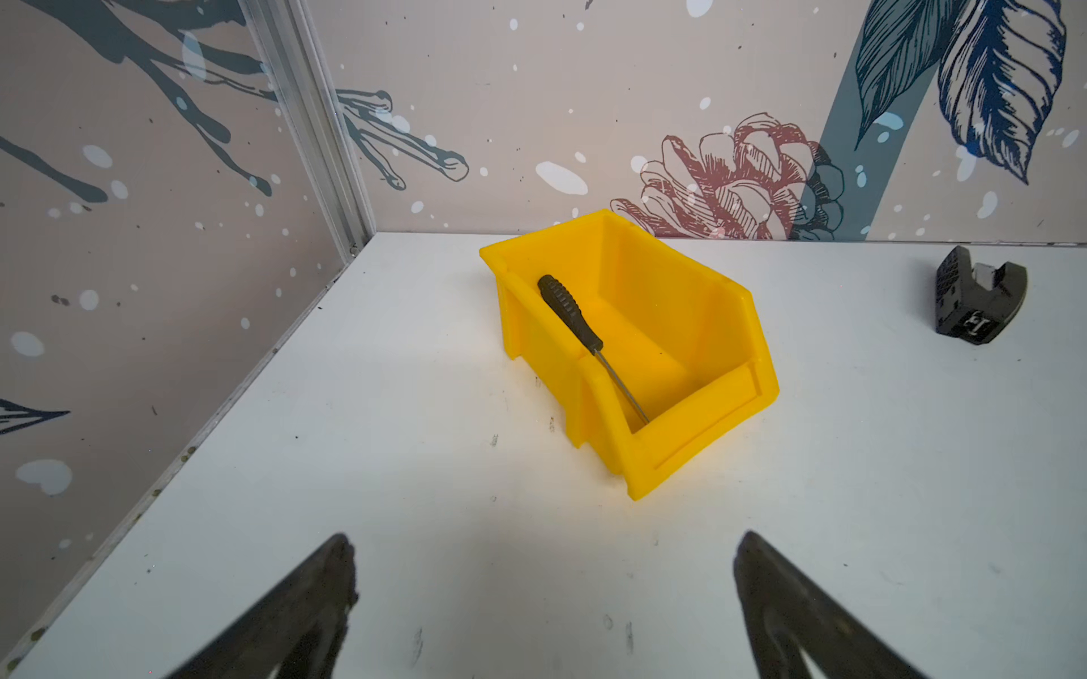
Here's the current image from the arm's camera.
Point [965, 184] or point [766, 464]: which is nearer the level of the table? Point [766, 464]
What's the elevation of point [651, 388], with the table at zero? 0.0 cm
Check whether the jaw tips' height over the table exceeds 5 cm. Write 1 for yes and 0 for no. 1
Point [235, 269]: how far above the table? 3.5 cm
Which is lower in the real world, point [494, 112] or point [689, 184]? Point [689, 184]
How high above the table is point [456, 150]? 7.7 cm
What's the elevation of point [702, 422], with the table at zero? 3.4 cm
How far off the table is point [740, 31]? 17.6 cm
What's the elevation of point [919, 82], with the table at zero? 13.4 cm
